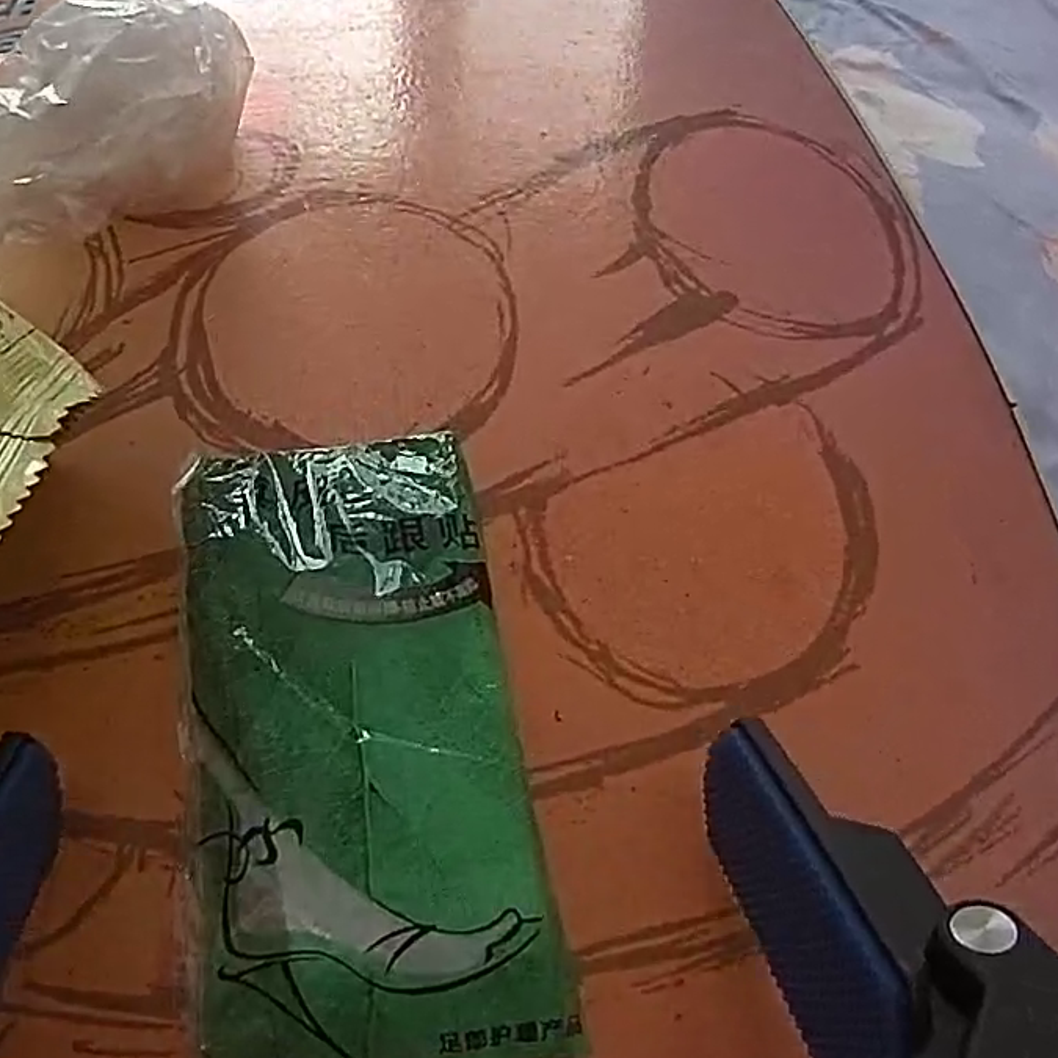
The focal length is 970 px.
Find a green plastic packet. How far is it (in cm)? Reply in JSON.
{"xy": [378, 927], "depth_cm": 10.3}
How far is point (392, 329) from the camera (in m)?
0.164
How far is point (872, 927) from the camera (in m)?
0.073
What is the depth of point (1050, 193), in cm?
55.7
